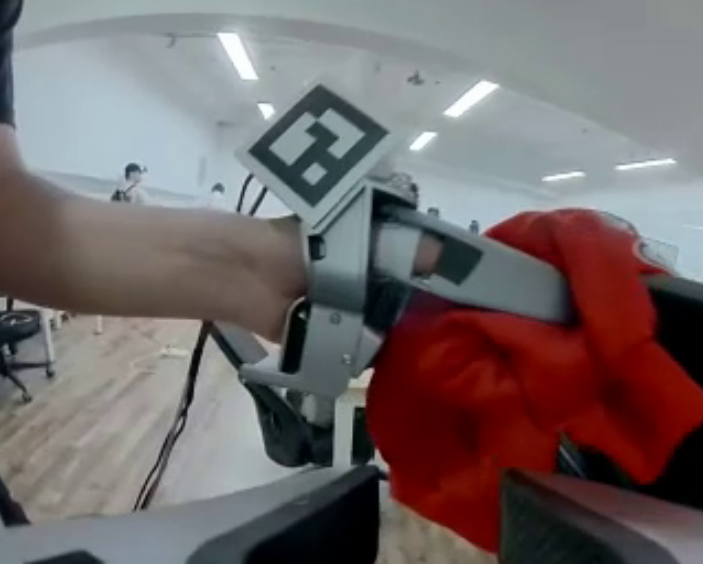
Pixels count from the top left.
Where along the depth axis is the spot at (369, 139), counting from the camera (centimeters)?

about 16 centimeters

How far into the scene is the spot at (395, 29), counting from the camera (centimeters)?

about 157 centimeters

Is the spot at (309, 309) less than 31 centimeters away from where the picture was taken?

yes

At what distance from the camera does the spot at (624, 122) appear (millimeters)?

about 1766 millimeters

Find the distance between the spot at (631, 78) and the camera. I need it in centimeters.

about 165 centimeters

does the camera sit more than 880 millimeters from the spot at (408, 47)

yes

